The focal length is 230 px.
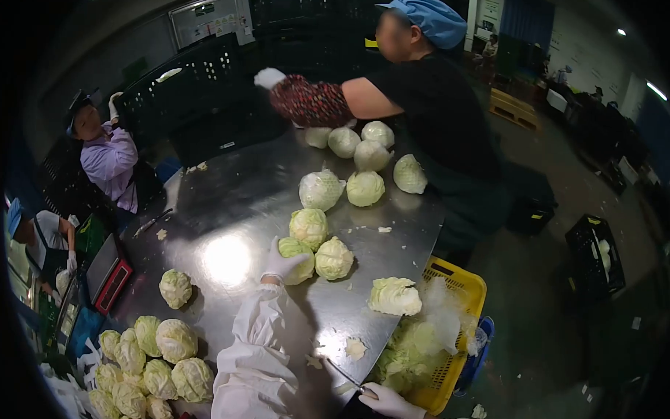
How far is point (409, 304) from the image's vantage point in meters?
0.54

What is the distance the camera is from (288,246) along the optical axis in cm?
56.4

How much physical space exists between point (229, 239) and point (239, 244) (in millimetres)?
62

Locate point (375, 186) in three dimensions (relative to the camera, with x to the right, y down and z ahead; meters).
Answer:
(0.130, -0.075, 0.710)

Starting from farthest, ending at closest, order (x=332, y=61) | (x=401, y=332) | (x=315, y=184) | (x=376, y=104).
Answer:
(x=332, y=61), (x=401, y=332), (x=315, y=184), (x=376, y=104)

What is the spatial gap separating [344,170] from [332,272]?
54.8 cm

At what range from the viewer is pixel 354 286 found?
0.60 m

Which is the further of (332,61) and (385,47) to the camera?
(332,61)

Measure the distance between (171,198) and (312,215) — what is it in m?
0.94

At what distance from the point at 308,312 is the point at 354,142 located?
2.184 ft

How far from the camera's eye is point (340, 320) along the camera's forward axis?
0.56m

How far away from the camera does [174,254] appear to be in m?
0.79

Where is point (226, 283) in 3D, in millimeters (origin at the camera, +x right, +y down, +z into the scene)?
(-360, 239, 652)

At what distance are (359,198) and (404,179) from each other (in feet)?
0.60

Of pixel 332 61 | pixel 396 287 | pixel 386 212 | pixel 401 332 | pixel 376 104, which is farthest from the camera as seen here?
pixel 332 61

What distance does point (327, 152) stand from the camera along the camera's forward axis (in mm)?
1106

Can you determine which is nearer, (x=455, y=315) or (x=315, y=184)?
(x=315, y=184)

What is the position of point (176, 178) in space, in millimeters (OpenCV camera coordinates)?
(-994, -199, 1142)

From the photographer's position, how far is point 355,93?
0.47 m

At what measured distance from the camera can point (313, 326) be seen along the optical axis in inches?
21.62

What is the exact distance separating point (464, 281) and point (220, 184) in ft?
4.07

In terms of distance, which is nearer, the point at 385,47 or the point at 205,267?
the point at 385,47

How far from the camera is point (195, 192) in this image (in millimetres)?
983
